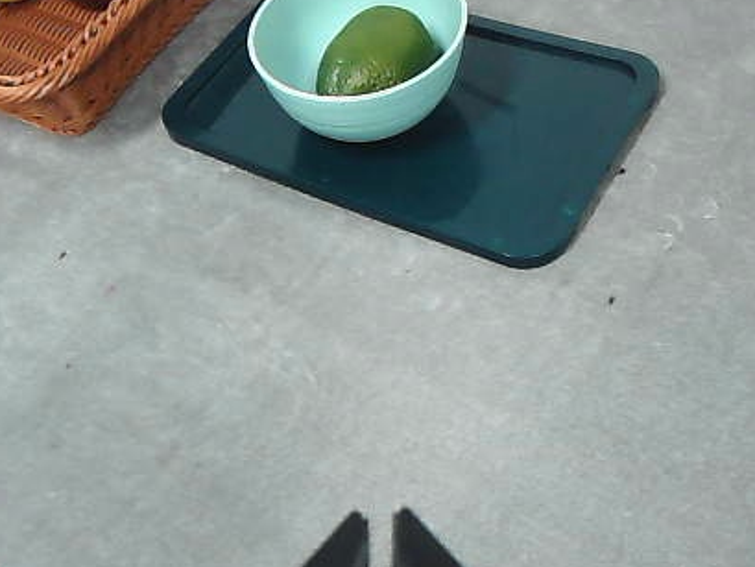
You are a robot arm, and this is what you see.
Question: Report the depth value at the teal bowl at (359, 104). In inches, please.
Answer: About 16.8 in from the camera.

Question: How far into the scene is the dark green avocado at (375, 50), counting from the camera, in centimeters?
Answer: Roughly 44.6 cm.

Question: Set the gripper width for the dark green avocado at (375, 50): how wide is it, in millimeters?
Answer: 67 mm, roughly.

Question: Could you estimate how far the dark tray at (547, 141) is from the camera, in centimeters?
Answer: That's 46.4 cm.

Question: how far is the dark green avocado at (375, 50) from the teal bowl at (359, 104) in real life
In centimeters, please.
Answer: roughly 4.0 cm

